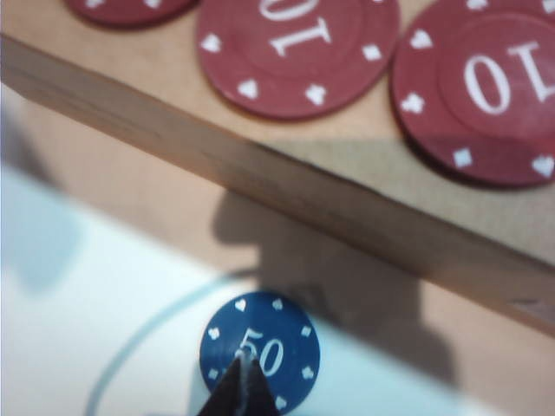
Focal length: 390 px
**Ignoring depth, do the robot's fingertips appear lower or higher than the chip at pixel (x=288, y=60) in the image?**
Lower.

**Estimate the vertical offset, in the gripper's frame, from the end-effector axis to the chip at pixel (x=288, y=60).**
Up: 6.7 cm.

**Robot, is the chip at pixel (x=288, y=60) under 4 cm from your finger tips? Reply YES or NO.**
NO.

